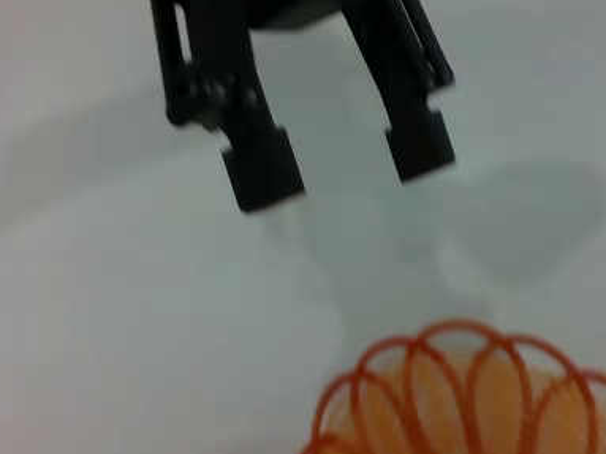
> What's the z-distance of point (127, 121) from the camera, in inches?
21
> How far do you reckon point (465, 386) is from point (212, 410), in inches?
4
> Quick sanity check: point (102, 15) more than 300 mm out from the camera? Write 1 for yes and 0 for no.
1
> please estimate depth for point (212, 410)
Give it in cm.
39
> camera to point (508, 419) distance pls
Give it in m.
0.34
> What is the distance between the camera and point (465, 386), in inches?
14
